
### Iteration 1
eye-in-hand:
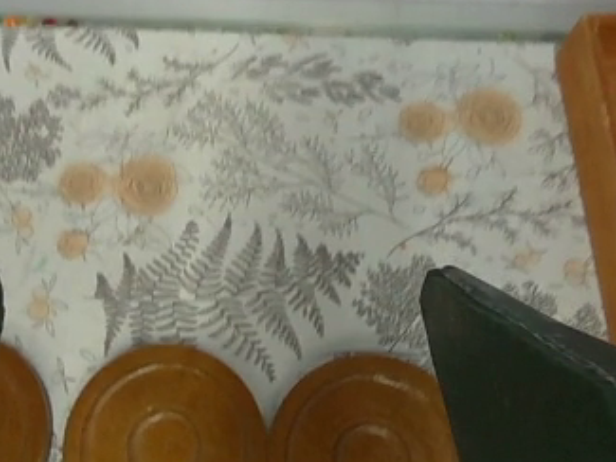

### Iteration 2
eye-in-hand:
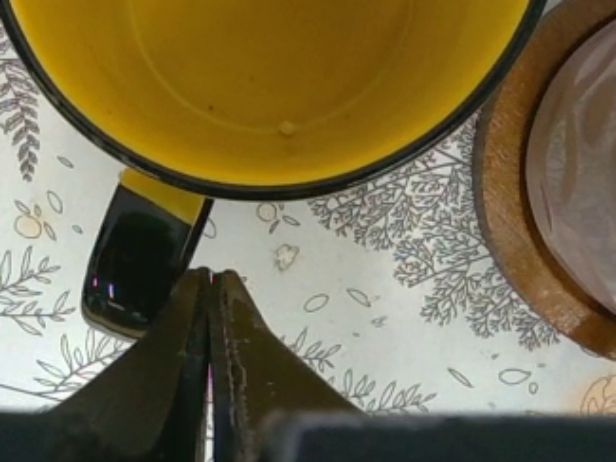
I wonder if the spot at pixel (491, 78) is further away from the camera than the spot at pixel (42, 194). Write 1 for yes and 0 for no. 0
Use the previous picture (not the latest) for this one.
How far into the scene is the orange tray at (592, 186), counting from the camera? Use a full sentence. Measured from the camera, the orange tray at (592, 186) is 441 millimeters away.
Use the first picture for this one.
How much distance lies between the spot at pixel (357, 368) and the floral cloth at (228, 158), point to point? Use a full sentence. Taking depth into account, the spot at pixel (357, 368) and the floral cloth at (228, 158) are 149 millimeters apart.
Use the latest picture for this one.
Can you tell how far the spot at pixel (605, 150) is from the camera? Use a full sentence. Looking through the camera, the spot at pixel (605, 150) is about 147 millimeters away.
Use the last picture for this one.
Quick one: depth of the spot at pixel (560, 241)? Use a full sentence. The spot at pixel (560, 241) lies at roughly 183 millimeters from the camera.
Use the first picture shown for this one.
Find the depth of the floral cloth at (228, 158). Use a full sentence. The floral cloth at (228, 158) has a depth from the camera of 458 millimeters.
